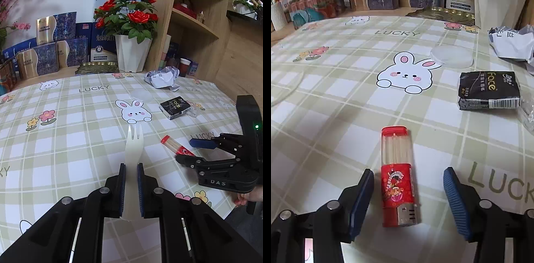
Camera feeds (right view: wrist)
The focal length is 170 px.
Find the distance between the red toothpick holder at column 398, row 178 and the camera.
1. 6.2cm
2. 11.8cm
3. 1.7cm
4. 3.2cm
2
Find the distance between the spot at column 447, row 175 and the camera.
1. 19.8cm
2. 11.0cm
2
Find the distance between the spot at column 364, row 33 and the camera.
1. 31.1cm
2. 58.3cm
1
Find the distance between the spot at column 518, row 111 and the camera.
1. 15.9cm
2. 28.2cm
1
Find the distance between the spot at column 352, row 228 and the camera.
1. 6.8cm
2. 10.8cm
1
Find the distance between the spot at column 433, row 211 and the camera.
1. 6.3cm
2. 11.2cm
2
